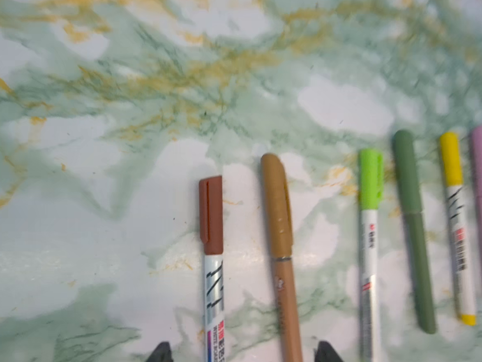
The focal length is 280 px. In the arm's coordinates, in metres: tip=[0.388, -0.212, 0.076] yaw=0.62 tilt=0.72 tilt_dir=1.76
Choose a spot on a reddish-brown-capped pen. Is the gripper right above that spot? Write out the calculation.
Reddish-brown-capped pen: pixel (213, 310)
Going straight down, the gripper lands at: (200, 316)
Gap right in the image: about 0.007 m
Gap up in the image: about 0.003 m
Image right, in the arm's axes = (cos(yaw), sin(yaw)) = (cos(0.62), sin(0.62)) = (0.814, 0.581)
Image up, in the arm's axes = (-sin(yaw), cos(yaw)) = (-0.581, 0.814)
Move = gap right * image right + gap up * image up = 0.007 * (0.814, 0.581) + 0.003 * (-0.581, 0.814) = (0.004, 0.007) m
Target = tip + move = (0.388, -0.212) + (0.004, 0.007) = (0.392, -0.205) m
Length of the move = sqrt(0.004^2 + 0.007^2) = 0.008 m
Lined up (within 0.02 m)? 0.008 < 0.02, so yes
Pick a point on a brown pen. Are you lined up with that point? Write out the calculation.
Brown pen: pixel (285, 283)
Going straight down, the gripper lands at: (200, 316)
Gap right in the image: about 0.047 m
Gap up in the image: about 0.016 m
Image right, in the arm's axes = (cos(yaw), sin(yaw)) = (cos(0.62), sin(0.62)) = (0.814, 0.581)
Image up, in the arm's axes = (-sin(yaw), cos(yaw)) = (-0.581, 0.814)
Move = gap right * image right + gap up * image up = 0.047 * (0.814, 0.581) + 0.016 * (-0.581, 0.814) = (0.029, 0.040) m
Target = tip + move = (0.388, -0.212) + (0.029, 0.040) = (0.417, -0.172) m
Length of the move = sqrt(0.029^2 + 0.040^2) = 0.049 m
Lined up (within 0.02 m)? 0.049 >= 0.02, so no
